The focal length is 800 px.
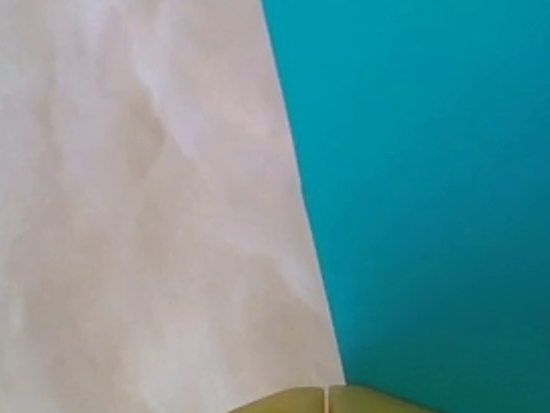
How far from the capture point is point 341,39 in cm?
8.6

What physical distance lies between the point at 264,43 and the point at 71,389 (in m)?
0.08

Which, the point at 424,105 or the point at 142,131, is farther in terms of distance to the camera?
the point at 142,131

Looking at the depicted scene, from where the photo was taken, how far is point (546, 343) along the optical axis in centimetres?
7.7

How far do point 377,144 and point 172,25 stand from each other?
0.133 feet

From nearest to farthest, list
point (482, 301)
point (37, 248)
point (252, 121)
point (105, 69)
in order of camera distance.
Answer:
point (482, 301)
point (252, 121)
point (105, 69)
point (37, 248)

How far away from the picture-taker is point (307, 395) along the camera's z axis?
8.8 cm

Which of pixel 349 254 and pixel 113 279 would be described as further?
pixel 113 279

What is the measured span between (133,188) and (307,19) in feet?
0.15

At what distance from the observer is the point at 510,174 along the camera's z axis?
0.248 ft

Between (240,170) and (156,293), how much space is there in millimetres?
28

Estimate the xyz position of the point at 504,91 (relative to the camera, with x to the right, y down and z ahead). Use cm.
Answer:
(2.2, -1.1, 7.4)

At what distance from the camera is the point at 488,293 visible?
8.0 cm

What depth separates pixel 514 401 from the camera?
3.15 inches

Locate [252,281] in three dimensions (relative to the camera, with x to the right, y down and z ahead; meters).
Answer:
(-0.003, 0.010, 0.108)

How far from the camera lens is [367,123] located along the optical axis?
86 mm

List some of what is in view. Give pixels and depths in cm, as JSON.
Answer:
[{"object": "paper", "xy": [468, 37], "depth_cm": 7.6}]

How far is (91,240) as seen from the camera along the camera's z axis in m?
0.13
